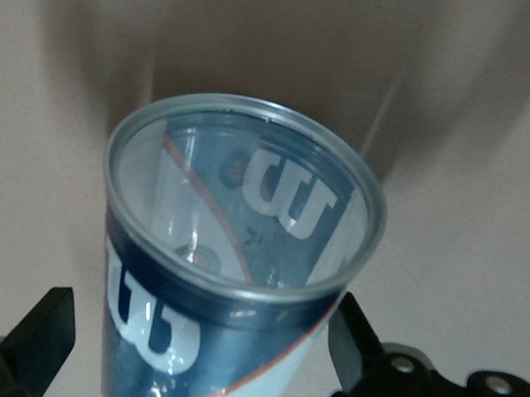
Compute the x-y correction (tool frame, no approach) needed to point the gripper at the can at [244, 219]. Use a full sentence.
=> You point straight at the can after moving 1.6 cm right and 3.8 cm up.
